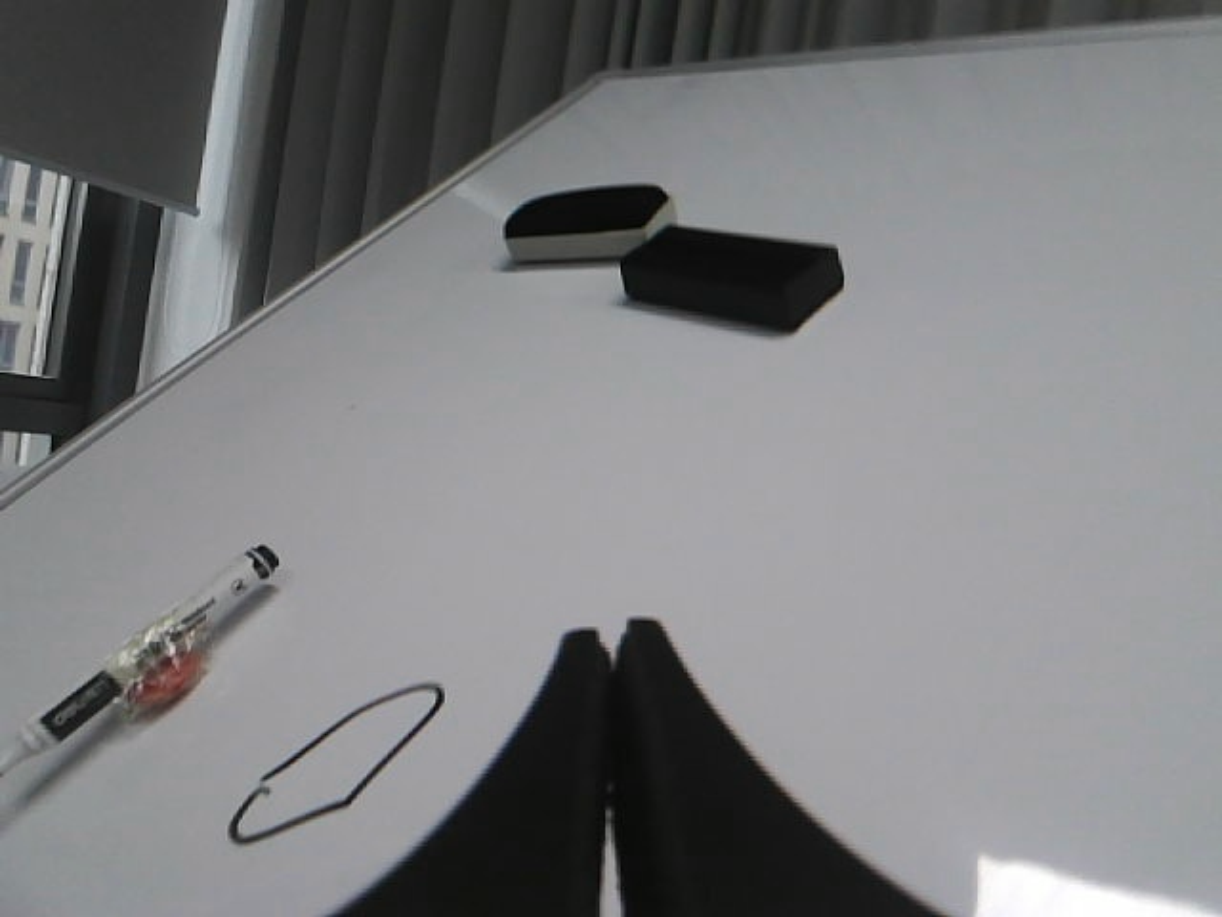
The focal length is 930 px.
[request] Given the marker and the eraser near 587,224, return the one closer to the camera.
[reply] the marker
